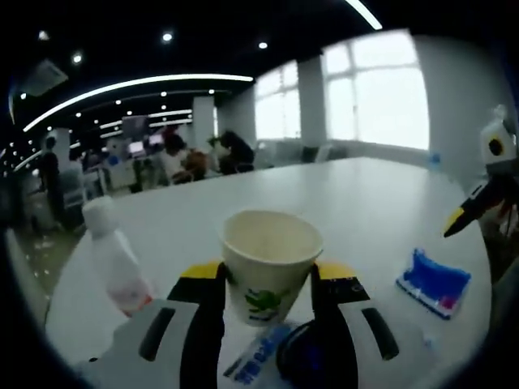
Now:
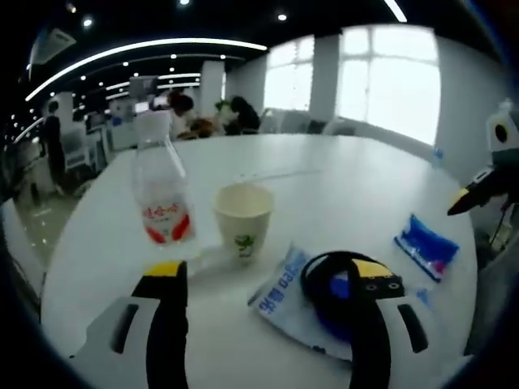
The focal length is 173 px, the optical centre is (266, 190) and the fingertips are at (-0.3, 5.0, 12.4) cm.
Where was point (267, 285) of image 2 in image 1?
[242, 360]
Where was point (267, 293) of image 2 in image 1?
[243, 366]
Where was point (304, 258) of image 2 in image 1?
[288, 328]
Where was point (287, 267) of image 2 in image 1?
[264, 341]
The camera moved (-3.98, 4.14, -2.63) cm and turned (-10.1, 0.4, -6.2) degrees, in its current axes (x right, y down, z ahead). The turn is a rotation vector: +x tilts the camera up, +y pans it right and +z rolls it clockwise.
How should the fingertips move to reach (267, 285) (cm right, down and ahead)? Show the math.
Same point in image 1: (242, 360)
Lens distortion: too large to triangulate
Depth ≈ 15.2 cm
Right of the camera ≈ 0.1 cm
Down from the camera ≈ 9.4 cm
Offset = (right, down, depth) - fingertips = (0.1, 9.4, 15.2) - (-0.3, 5.0, 12.4) = (0.4, 4.4, 2.8) cm
Between the fingers? no
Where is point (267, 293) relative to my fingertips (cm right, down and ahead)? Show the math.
Same point in image 1: (243, 366)
Lens distortion: too large to triangulate
Depth ≈ 14.5 cm
Right of the camera ≈ 0.1 cm
Down from the camera ≈ 9.9 cm
Offset = (right, down, depth) - fingertips = (0.1, 9.9, 14.5) - (-0.3, 5.0, 12.4) = (0.4, 4.9, 2.1) cm
Between the fingers? no
